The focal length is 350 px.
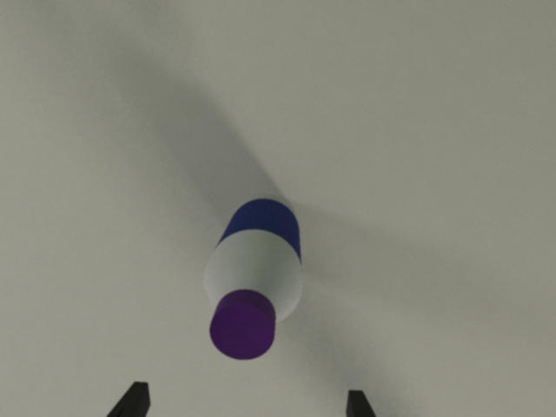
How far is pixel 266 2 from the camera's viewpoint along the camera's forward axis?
249 mm

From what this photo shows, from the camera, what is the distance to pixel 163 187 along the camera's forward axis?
0.957 feet

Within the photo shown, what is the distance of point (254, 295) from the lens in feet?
0.535

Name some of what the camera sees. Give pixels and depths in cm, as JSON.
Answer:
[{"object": "bottle", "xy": [254, 276], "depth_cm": 17.6}]

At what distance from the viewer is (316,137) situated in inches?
10.83

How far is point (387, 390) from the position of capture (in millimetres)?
341

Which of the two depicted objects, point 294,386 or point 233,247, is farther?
point 294,386

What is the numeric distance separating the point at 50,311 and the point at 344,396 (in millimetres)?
295

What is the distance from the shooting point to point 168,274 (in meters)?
0.315

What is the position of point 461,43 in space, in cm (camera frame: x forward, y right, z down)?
(25.2, 13.3, -12.0)

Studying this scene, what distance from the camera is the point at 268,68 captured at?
0.262 meters

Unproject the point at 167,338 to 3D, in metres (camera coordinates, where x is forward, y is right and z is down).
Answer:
(0.334, -0.106, 0.125)

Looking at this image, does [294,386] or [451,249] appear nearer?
[451,249]

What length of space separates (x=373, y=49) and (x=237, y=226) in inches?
6.42

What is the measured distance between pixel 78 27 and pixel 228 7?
0.372 feet

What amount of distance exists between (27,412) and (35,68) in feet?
1.137

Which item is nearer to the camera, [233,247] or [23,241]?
[233,247]

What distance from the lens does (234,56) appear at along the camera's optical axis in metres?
0.261
